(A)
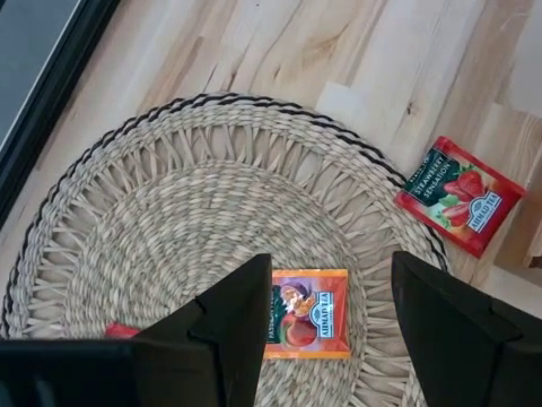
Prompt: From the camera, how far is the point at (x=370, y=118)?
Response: The point at (x=370, y=118) sits about 0.297 metres away.

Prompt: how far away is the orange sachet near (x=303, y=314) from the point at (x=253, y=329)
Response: It's about 0.196 metres.

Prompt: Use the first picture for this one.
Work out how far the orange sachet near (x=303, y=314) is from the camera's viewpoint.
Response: The orange sachet near (x=303, y=314) sits about 0.270 metres away.

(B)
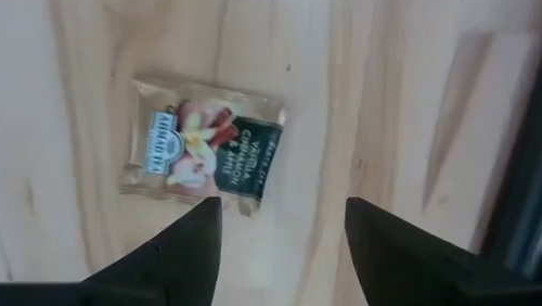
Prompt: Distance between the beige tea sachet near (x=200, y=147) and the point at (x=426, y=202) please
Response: Roughly 0.134 metres in a straight line.

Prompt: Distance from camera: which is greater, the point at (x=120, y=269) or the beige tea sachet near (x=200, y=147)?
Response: The beige tea sachet near (x=200, y=147) is the more distant one.

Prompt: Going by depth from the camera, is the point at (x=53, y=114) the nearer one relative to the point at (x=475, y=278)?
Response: no

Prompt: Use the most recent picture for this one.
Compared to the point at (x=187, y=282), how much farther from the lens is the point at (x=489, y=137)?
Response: About 0.132 metres.

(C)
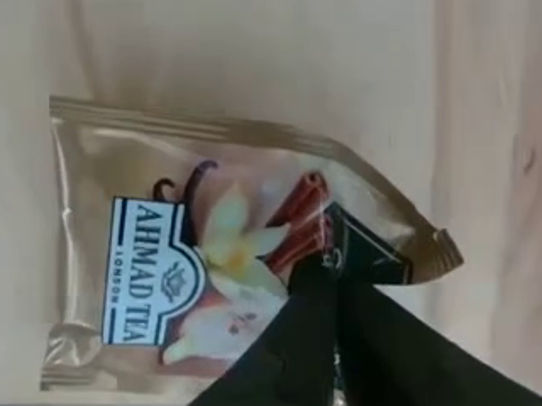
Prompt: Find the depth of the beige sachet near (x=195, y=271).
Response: 0.102 metres or so.

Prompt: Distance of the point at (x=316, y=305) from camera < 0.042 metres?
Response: no

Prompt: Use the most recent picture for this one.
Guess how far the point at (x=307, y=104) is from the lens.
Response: I'd estimate 0.097 metres.

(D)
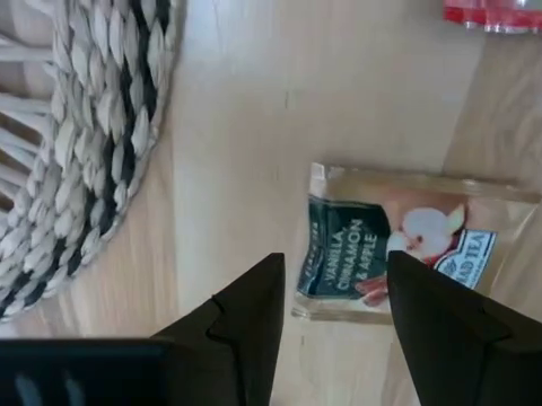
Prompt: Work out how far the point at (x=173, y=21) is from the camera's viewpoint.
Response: The point at (x=173, y=21) sits about 0.096 metres away.

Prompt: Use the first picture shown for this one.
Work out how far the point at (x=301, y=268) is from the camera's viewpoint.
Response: Looks like 0.282 metres.

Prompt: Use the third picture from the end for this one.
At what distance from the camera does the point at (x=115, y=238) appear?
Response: 0.191 metres.

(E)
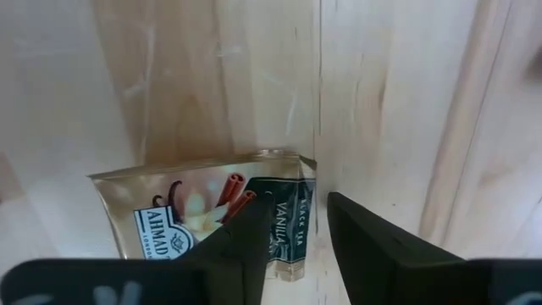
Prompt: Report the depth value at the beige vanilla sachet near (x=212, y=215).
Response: It's 0.085 metres away.

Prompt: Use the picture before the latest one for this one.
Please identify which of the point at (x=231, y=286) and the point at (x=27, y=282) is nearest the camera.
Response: That would be the point at (x=231, y=286).

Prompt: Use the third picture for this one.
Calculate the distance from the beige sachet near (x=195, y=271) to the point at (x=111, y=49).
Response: I get 0.041 metres.

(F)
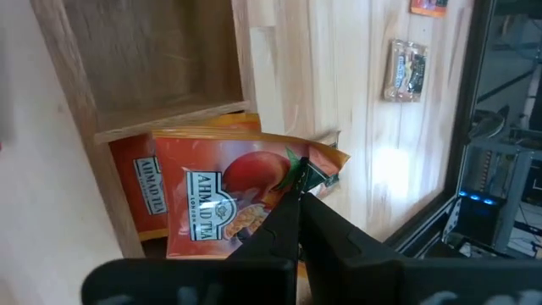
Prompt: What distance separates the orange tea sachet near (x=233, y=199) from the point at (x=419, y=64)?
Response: 0.316 metres

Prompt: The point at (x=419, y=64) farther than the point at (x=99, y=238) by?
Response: Roughly 0.166 metres farther from the camera.

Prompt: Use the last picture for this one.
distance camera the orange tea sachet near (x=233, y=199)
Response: Around 0.099 metres.

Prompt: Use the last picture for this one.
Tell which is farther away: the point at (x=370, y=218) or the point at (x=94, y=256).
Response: The point at (x=370, y=218) sits farther back.

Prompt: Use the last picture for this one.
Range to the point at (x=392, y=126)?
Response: Close to 0.326 metres.

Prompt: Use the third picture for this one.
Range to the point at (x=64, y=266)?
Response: It's roughly 0.103 metres from the lens.

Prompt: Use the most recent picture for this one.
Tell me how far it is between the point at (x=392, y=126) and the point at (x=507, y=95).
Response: ~4.307 metres

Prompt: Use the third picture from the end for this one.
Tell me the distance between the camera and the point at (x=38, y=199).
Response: I'd estimate 0.126 metres.

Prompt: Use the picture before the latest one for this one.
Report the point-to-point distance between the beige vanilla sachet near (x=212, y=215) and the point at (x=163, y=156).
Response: The distance is about 0.023 metres.

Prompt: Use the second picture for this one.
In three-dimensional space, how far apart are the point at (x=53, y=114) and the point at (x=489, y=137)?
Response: Approximately 0.228 metres.

